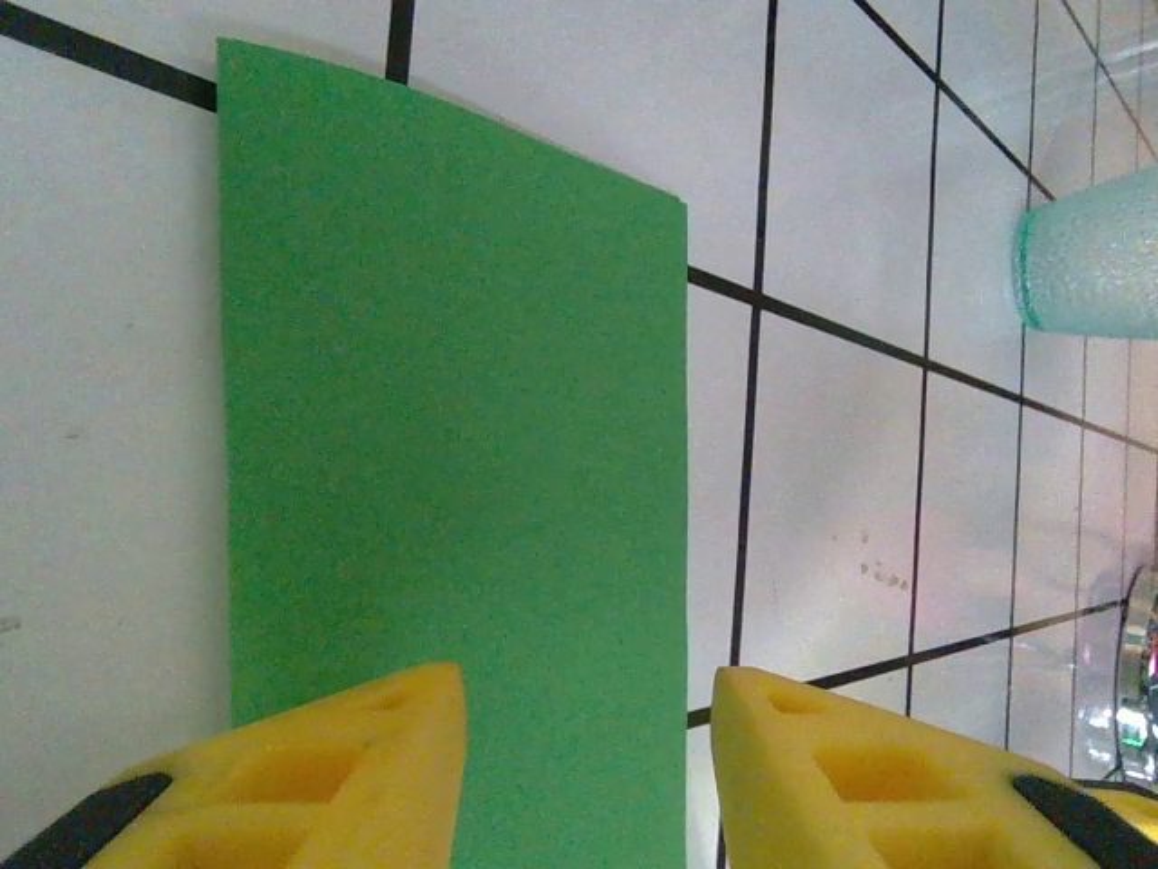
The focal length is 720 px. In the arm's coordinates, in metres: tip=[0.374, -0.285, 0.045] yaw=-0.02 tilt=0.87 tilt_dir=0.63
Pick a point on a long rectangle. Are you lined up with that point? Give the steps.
Long rectangle: pixel (453, 417)
Spot straight below the gripper: (442, 647)
Offset right in the image ~ 0.001 m
Offset up in the image ~ 0.038 m
Image right, in the arm's axes = (cos(yaw), sin(yaw)) = (cos(-0.02), sin(-0.02)) = (1.000, -0.020)
Image up, in the arm's axes = (-sin(yaw), cos(yaw)) = (0.020, 1.000)
Move = offset right * image right + offset up * image up = 0.001 * (1.000, -0.020) + 0.038 * (0.020, 1.000) = (0.002, 0.038) m
Goal = tip + move = (0.374, -0.285) + (0.002, 0.038) = (0.376, -0.247) m
Length of the move = sqrt(0.002**2 + 0.038**2) = 0.038 m
Lined up (within 0.02 m)? 0.038 >= 0.02, so no
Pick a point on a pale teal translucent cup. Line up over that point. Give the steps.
Pale teal translucent cup: pixel (1093, 256)
Spot straight below the gripper: (442, 647)
Offset right in the image ~ 0.267 m
Offset up in the image ~ 0.108 m
Image right, in the arm's axes = (cos(yaw), sin(yaw)) = (cos(-0.02), sin(-0.02)) = (1.000, -0.020)
Image up, in the arm's axes = (-sin(yaw), cos(yaw)) = (0.020, 1.000)
Move = offset right * image right + offset up * image up = 0.267 * (1.000, -0.020) + 0.108 * (0.020, 1.000) = (0.269, 0.103) m
Goal = tip + move = (0.374, -0.285) + (0.269, 0.103) = (0.643, -0.182) m
Length of the move = sqrt(0.269**2 + 0.103**2) = 0.288 m
Lined up already (within 0.02 m)? 0.288 >= 0.02, so no
